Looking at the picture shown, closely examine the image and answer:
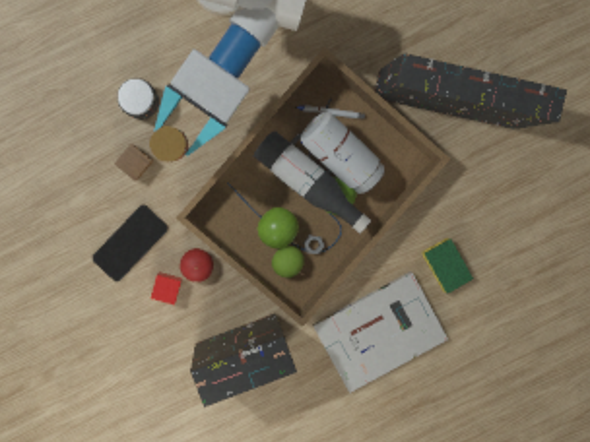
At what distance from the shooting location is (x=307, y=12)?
1408 millimetres

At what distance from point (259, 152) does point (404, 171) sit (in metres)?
0.29

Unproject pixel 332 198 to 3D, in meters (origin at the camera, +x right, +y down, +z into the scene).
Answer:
(0.064, -0.038, 1.313)

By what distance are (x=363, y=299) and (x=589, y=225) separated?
0.45 metres

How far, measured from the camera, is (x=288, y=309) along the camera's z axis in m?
1.36

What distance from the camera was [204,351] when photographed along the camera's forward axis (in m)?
1.32

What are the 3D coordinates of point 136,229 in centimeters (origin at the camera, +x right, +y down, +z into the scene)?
(-29.4, 1.6, 139.5)

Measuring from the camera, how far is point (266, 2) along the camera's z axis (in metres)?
1.10

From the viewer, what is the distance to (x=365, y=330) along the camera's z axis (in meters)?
1.44

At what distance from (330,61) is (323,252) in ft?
1.16

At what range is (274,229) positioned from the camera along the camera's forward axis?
53.02 inches

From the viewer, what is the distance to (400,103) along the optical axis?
1.42 m

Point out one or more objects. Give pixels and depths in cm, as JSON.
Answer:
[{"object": "phone", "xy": [131, 243], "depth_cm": 139.6}, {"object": "jar", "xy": [342, 152], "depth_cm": 130.3}, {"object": "bottle", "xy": [307, 179], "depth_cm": 131.0}, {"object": "sponge", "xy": [447, 266], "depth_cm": 143.3}]

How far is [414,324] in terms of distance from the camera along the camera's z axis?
56.79 inches
